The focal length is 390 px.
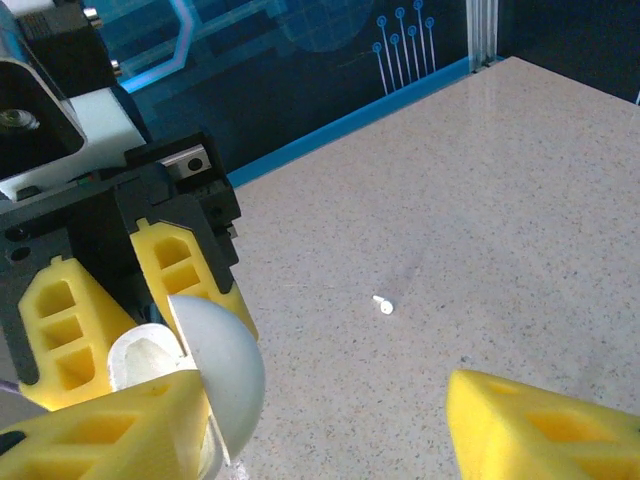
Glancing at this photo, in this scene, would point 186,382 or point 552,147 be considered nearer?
point 186,382

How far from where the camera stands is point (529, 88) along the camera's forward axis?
0.651 metres

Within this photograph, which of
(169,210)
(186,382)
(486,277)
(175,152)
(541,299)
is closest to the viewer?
(186,382)

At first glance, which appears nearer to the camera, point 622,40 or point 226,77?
point 622,40

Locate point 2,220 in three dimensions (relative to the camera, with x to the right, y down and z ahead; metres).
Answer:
(-0.110, -0.008, 0.133)

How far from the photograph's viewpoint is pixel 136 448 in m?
0.060

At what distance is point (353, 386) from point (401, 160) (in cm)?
37.0

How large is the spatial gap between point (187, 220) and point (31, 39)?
0.063 meters

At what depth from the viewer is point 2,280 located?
4.80 inches

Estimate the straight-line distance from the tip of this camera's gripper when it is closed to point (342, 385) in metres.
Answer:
0.335

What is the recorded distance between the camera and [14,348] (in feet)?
0.376

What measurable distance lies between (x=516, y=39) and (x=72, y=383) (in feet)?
2.787

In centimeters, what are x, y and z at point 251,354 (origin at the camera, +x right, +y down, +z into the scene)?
(-1.9, 3.0, 10.6)

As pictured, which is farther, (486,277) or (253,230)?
(253,230)

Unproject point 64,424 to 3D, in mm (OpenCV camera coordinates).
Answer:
(-44, 31, 66)

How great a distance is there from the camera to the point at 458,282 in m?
0.448

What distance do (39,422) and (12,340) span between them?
65 mm

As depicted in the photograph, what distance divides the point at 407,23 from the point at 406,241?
455mm

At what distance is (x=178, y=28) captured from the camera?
597mm

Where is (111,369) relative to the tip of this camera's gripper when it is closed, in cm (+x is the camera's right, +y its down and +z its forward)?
(-6.1, 0.1, 1.7)

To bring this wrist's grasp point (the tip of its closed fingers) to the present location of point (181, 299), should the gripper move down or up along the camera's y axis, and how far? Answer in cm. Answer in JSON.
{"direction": "up", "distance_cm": 1.9}

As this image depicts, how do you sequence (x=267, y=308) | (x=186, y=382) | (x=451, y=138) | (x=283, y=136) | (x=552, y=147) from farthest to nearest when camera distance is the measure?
(x=283, y=136) > (x=451, y=138) > (x=552, y=147) > (x=267, y=308) > (x=186, y=382)

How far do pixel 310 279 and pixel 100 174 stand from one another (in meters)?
0.384

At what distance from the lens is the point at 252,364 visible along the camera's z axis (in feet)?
0.345

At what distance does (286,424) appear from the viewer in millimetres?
398

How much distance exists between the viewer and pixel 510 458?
2.51 inches

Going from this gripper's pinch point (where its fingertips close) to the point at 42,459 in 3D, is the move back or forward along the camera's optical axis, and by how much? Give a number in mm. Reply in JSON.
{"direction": "back", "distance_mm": 35}
